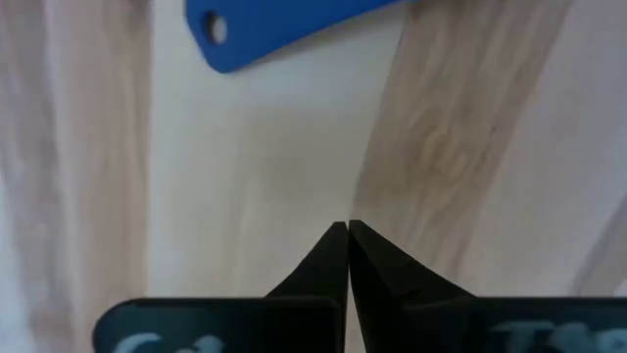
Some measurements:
Tell me how far into the scene the point at (481, 26) sits, measured from the camera. I need it in centimeters. A rough figure will do. Tell me briefly.
=> Close to 10 centimetres.
Is the point at (116, 299) nearer to the camera than the point at (407, 208), or the other way round? Tell me briefly.
=> The point at (407, 208), it seems.
Find the distance between the point at (485, 279) and the camera. I need it in centimeters. A rough figure will do. Tell me briefly.
=> About 13 centimetres from the camera.
